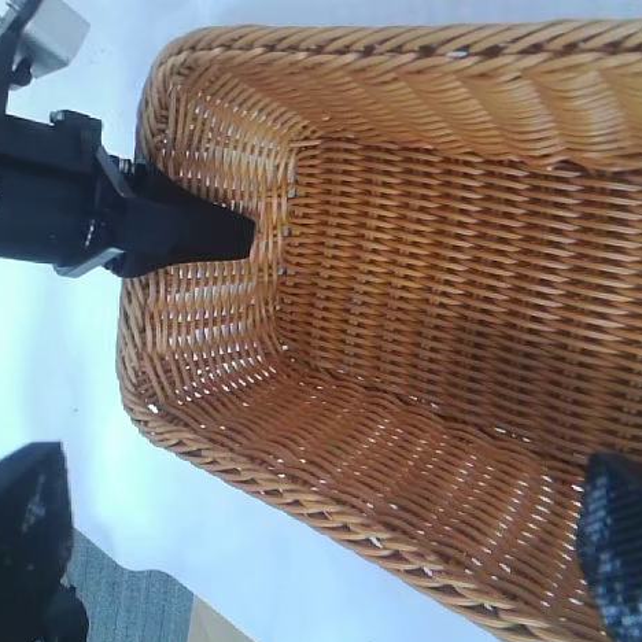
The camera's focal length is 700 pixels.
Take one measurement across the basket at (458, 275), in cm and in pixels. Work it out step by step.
Real size ~ 19.1 cm
Edges: (438, 26), (438, 601)
Size in the image = 601 - 26 = 575 px
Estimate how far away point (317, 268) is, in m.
0.360
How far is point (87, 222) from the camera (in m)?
0.296
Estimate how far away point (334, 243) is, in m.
0.353
